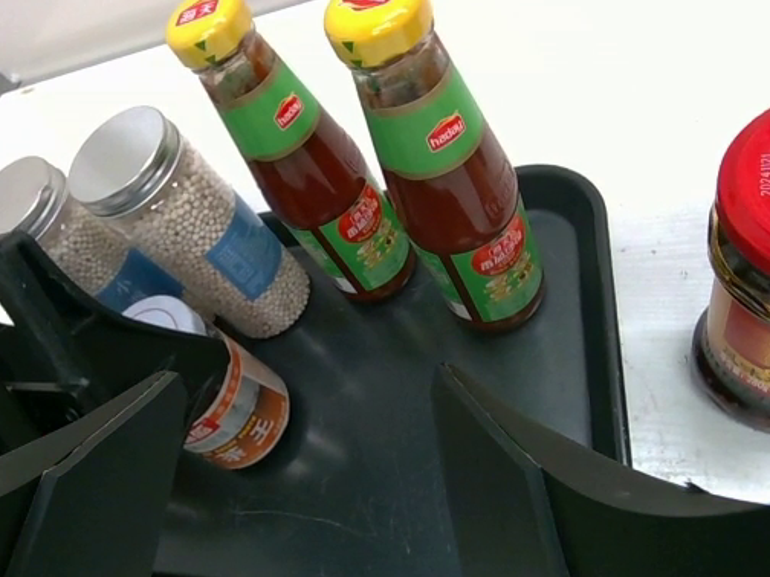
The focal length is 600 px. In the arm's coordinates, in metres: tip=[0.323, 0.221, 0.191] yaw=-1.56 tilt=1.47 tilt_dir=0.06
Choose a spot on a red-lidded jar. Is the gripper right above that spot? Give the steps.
Red-lidded jar: pixel (767, 269)
Going straight down, the gripper lands at: (477, 528)
Error right in the picture ≈ 0.113 m
Error up in the picture ≈ 0.026 m
Picture right, in the arm's axes = (cos(yaw), sin(yaw)) = (cos(-1.56), sin(-1.56)) = (0.011, -1.000)
Picture up, in the arm's axes = (-sin(yaw), cos(yaw)) = (1.000, 0.011)
Move = error right × picture right + error up × picture up = 0.113 × (0.011, -1.000) + 0.026 × (1.000, 0.011) = (0.027, -0.113) m
Target = tip + move = (0.323, 0.221) + (0.027, -0.113) = (0.350, 0.108) m
Length of the move = √(0.027² + (-0.113)²) = 0.116 m
Lined up (within 0.02 m)? 0.116 ≥ 0.02, so no
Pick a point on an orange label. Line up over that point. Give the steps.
Orange label: pixel (237, 402)
Going straight down, the gripper lands at: (477, 528)
Error right in the picture ≈ -0.093 m
Error up in the picture ≈ 0.057 m
Picture right, in the arm's axes = (cos(yaw), sin(yaw)) = (cos(-1.56), sin(-1.56)) = (0.011, -1.000)
Picture up, in the arm's axes = (-sin(yaw), cos(yaw)) = (1.000, 0.011)
Move = error right × picture right + error up × picture up = -0.093 × (0.011, -1.000) + 0.057 × (1.000, 0.011) = (0.056, 0.094) m
Target = tip + move = (0.323, 0.221) + (0.056, 0.094) = (0.379, 0.315) m
Length of the move = √(0.056² + 0.094²) = 0.109 m
Already lined up (within 0.02 m)? 0.109 ≥ 0.02, so no
